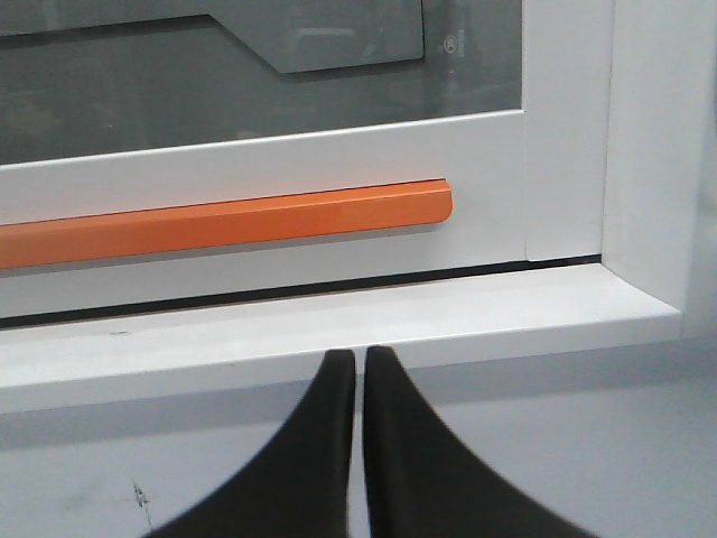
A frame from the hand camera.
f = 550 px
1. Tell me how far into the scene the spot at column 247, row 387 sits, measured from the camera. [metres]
0.372 meters.
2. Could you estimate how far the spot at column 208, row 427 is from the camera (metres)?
0.354 meters.
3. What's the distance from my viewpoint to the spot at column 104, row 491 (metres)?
0.378 meters.
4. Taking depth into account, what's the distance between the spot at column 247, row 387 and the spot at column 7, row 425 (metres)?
0.159 meters.
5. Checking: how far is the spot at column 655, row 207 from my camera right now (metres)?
0.367 meters.
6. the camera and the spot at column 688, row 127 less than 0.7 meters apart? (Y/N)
Y.
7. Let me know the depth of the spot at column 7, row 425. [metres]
0.369 meters.
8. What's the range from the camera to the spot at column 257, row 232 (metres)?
0.374 meters.
